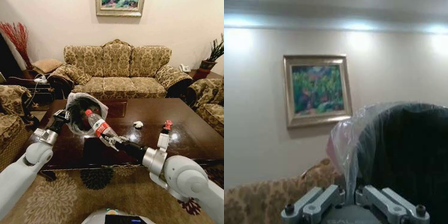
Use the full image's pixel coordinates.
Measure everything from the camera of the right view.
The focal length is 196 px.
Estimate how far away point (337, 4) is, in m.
2.484
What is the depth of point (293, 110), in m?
2.205
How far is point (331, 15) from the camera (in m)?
2.544
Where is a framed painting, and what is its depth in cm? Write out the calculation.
Pixel: (318, 89)
Edge pixels: (285, 92), (349, 87)
Size in pixels = √((349 − 285)² + (92 − 87)²) = 64 px
True size ≈ 76.4 cm
Distance from the camera = focal length × true size ÷ size in pixels = 196 × 76.4 ÷ 64 = 234.0 cm
